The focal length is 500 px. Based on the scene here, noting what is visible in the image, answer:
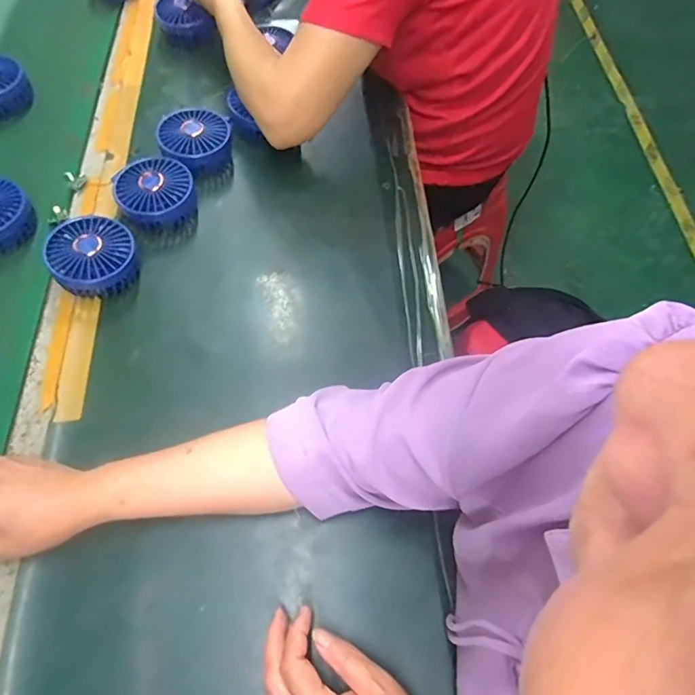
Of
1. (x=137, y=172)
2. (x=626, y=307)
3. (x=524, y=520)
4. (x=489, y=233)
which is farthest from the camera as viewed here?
(x=626, y=307)

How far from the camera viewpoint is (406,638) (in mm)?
419

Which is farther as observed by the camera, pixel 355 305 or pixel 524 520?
pixel 355 305

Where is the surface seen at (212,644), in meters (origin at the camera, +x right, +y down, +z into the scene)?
(-0.110, 0.241, 0.406)

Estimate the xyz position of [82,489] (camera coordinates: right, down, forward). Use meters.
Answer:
(-0.209, 0.112, 0.395)

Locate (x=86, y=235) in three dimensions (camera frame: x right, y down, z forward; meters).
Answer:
(-0.268, -0.115, 0.514)

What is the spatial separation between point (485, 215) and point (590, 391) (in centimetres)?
83.2

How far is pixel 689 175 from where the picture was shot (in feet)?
5.096

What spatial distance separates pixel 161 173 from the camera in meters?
0.574

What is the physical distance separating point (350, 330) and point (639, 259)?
125.5 centimetres

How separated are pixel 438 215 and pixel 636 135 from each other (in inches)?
45.46

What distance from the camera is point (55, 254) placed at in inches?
20.16

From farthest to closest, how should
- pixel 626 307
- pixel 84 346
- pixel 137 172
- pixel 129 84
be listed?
pixel 626 307, pixel 129 84, pixel 137 172, pixel 84 346

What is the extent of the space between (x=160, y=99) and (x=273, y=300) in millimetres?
345

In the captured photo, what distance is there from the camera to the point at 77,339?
1.691ft

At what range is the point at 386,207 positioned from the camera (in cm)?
61.8

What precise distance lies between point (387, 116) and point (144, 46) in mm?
361

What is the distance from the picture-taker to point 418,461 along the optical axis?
0.335 meters

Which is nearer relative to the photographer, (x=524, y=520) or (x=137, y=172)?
(x=524, y=520)

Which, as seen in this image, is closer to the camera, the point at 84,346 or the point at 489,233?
the point at 84,346

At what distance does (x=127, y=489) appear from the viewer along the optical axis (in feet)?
1.307

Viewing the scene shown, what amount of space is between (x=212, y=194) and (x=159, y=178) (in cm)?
7.1

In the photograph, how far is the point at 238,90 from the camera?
0.611 meters
